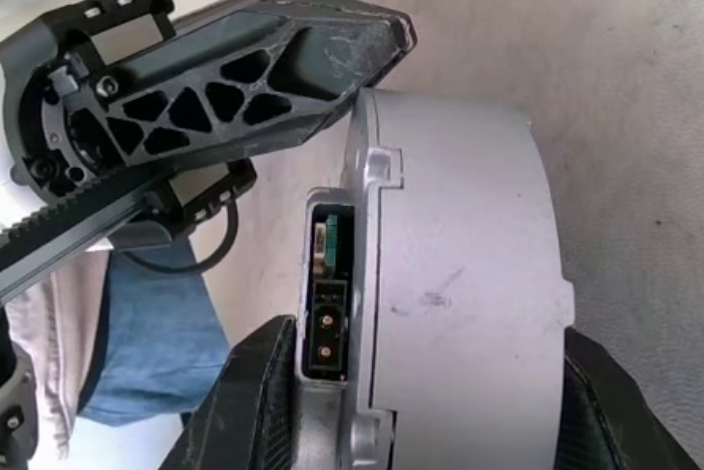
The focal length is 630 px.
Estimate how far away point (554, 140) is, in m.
0.130
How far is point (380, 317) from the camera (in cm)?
7.4
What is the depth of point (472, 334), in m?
0.074
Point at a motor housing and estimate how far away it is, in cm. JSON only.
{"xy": [451, 355], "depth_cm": 7.4}
